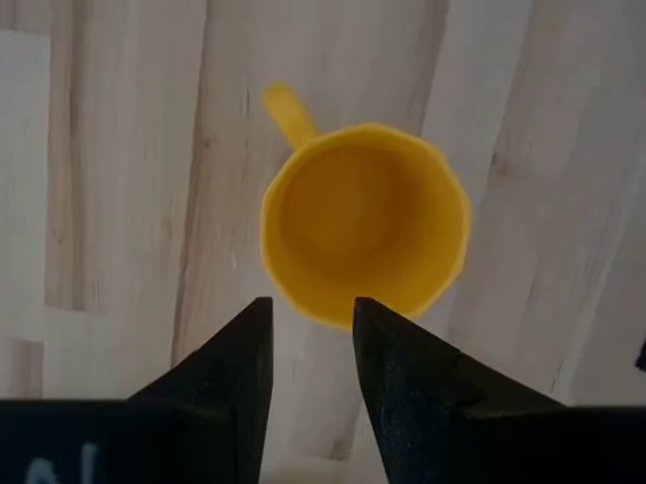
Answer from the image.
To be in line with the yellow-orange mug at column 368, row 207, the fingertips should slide 4 centimeters to the right.
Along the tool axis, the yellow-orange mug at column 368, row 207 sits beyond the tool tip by 17 centimeters.
